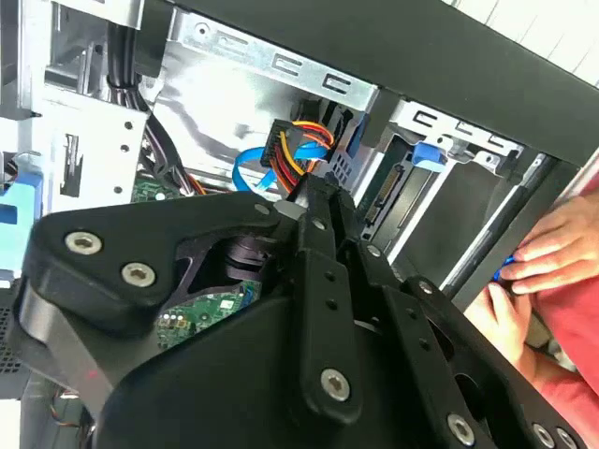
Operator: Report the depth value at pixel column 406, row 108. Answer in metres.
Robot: Pixel column 406, row 108 has a depth from the camera of 0.162m.
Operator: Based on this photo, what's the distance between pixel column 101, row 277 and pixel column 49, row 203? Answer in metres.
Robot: The estimated distance from pixel column 49, row 203 to pixel column 101, row 277 is 0.112m.
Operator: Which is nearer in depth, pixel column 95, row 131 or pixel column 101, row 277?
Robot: Of pixel column 95, row 131 and pixel column 101, row 277, the lower depth value goes to pixel column 101, row 277.
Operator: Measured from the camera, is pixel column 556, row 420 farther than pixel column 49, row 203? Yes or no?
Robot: No.
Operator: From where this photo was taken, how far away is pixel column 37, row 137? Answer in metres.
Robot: In this image, the depth of pixel column 37, row 137 is roughly 0.137m.
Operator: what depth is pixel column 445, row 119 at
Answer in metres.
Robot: The range from the camera to pixel column 445, row 119 is 0.170m.
